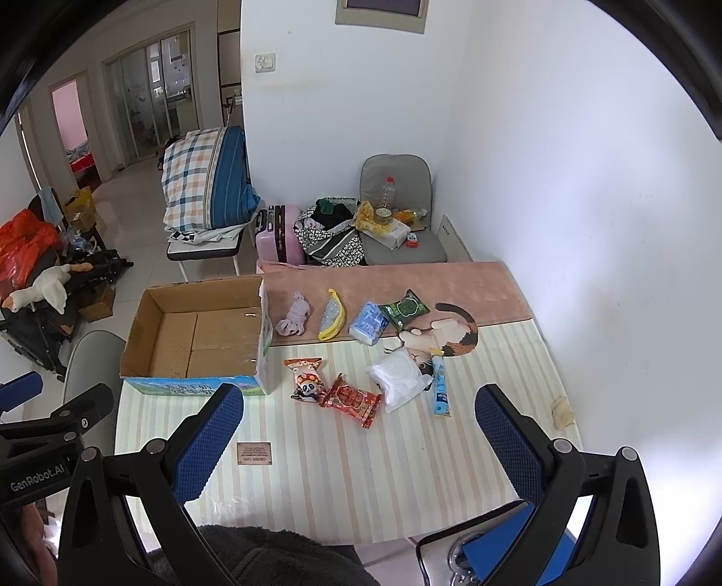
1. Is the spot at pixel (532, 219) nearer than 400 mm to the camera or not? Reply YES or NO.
NO
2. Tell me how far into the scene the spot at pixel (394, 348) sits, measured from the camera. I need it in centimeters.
About 64.7 cm.
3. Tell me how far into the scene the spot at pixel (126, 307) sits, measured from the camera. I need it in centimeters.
Depth: 140.8 cm.
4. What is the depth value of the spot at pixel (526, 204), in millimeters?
The camera is 711 mm from the spot at pixel (526, 204).
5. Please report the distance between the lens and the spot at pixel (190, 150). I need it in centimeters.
Somewhere near 106.0 cm.
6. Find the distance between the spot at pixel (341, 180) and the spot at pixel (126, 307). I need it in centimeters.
Around 163.3 cm.
